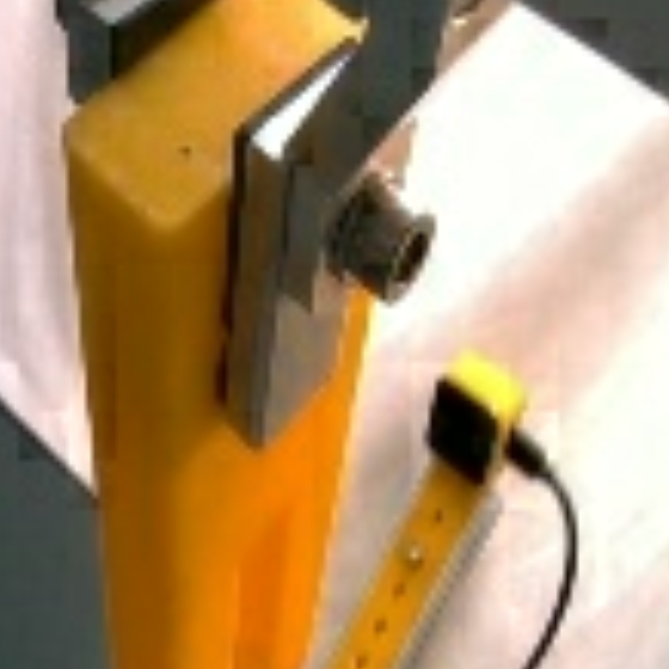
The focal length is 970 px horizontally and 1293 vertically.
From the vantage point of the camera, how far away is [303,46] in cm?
14.2

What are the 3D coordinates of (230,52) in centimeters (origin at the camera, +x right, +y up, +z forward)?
(-1.5, 2.9, 13.8)

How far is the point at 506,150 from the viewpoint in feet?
2.272

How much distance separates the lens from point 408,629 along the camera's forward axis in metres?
0.573

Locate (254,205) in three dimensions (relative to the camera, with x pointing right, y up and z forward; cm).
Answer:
(-1.0, 1.2, 12.2)

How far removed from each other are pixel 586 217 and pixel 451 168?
9.7 cm

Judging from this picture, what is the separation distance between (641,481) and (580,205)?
14.0cm

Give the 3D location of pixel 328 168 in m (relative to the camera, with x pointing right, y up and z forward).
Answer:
(-0.001, 0.014, 0.115)

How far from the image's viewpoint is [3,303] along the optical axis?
78.6 centimetres

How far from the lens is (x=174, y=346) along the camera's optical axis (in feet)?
0.429

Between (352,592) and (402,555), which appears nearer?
(402,555)

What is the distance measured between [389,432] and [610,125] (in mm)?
199

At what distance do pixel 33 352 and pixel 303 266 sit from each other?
26.97 inches

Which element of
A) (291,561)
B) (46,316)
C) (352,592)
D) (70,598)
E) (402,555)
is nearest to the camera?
(291,561)

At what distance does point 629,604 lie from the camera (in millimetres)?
575

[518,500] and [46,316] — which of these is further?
[46,316]

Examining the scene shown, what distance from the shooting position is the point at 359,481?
64.0 cm

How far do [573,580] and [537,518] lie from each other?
0.070 m

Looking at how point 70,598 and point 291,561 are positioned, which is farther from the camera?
point 70,598

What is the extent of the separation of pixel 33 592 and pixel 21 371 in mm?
256

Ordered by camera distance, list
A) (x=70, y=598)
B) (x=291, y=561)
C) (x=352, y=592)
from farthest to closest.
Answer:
(x=352, y=592), (x=70, y=598), (x=291, y=561)

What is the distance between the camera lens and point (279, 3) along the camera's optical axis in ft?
0.475

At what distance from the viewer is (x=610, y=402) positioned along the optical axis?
61.2cm
